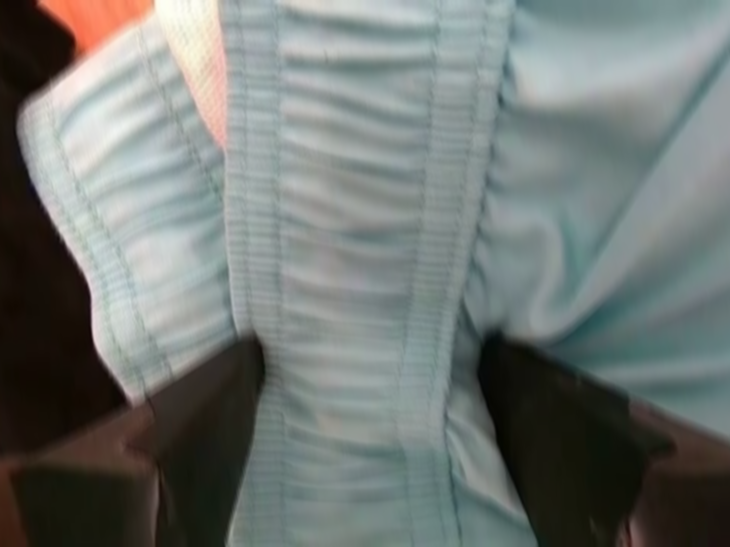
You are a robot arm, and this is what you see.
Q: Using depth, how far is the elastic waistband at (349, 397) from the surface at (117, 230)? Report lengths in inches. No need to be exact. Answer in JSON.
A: {"result_in": 2}
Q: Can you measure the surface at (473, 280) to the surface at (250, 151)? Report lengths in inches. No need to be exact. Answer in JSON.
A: {"result_in": 2}
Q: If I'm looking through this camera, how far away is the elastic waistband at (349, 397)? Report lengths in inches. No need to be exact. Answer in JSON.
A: {"result_in": 4}
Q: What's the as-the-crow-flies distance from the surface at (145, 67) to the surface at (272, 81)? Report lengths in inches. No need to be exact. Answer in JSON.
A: {"result_in": 1}
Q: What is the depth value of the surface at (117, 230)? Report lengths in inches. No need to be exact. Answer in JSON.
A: {"result_in": 4}
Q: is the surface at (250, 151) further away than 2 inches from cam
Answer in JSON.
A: {"result": true}
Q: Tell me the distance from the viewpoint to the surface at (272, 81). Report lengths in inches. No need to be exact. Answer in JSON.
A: {"result_in": 3}
